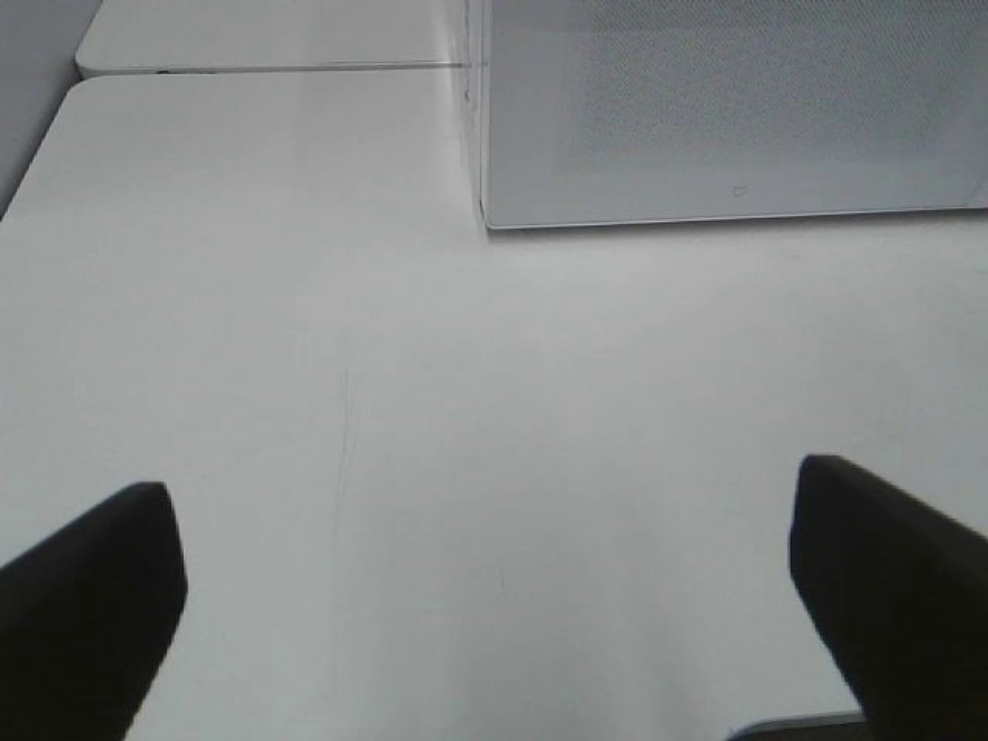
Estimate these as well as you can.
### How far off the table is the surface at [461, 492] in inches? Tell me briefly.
The surface at [461, 492] is 0.0 in above the table.

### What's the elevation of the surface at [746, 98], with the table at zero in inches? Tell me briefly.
Measured up from the table, the surface at [746, 98] is at 4.3 in.

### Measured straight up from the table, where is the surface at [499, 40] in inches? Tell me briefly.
The surface at [499, 40] is 6.1 in above the table.

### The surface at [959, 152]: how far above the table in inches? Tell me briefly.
The surface at [959, 152] is 2.4 in above the table.

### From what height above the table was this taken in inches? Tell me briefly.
The camera is 14.7 in above the table.

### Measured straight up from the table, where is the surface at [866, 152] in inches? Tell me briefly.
Measured up from the table, the surface at [866, 152] is at 2.5 in.

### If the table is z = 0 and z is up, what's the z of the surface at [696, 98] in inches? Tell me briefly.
Relative to the table, the height of the surface at [696, 98] is 4.3 in.

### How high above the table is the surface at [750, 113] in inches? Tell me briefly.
Measured up from the table, the surface at [750, 113] is at 3.8 in.

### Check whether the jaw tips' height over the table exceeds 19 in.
Nope.

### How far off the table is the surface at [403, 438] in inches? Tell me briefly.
Relative to the table, the height of the surface at [403, 438] is 0.0 in.

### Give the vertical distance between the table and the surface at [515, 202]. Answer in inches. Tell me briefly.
Relative to the table, the height of the surface at [515, 202] is 1.5 in.

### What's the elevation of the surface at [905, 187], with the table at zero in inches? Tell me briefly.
Measured up from the table, the surface at [905, 187] is at 1.3 in.

